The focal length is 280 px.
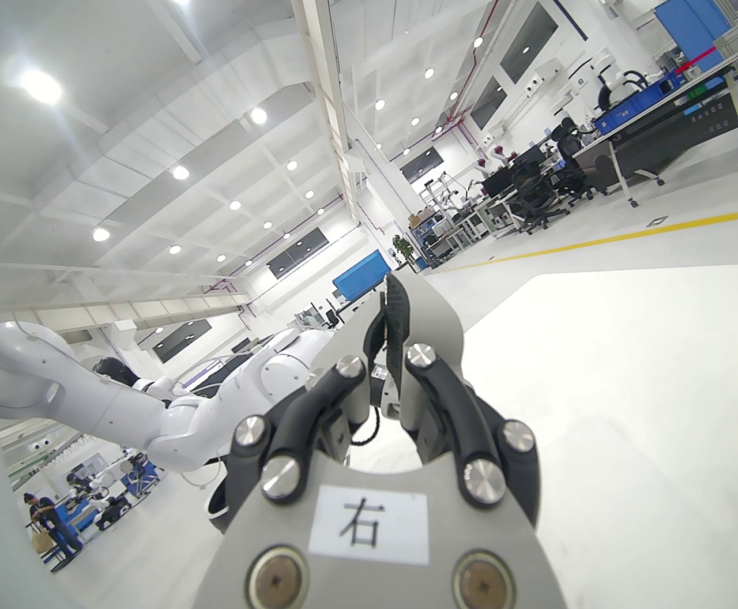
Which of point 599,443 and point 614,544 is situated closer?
point 614,544

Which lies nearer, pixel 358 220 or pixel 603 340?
pixel 603 340

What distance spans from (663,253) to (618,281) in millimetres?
1735

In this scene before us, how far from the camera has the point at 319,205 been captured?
670.1 cm

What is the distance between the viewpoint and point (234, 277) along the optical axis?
21.283ft

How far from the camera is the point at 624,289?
1.311ft

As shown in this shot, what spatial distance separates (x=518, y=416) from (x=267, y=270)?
22.318ft

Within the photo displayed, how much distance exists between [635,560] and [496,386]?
0.27m

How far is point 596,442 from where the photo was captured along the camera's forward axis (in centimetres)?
24.3

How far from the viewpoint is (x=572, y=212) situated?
3.67m

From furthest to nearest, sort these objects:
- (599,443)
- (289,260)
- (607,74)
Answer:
(289,260), (607,74), (599,443)

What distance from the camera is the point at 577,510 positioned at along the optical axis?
0.671ft

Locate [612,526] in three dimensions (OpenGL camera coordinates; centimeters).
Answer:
(17.4, -17.4, -17.8)

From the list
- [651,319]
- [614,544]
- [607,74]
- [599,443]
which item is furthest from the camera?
[607,74]

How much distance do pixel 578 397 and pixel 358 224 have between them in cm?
667.5

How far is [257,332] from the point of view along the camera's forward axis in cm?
626.5

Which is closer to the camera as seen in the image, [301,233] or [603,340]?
[603,340]

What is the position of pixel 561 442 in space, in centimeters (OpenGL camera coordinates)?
(19.1, -15.6, -26.7)

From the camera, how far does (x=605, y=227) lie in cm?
245.2

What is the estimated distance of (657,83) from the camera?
5.853ft

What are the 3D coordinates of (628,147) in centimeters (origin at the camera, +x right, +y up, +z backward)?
(224.3, 125.2, -226.2)

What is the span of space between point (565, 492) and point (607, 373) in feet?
0.49

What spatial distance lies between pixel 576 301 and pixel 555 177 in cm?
478.6
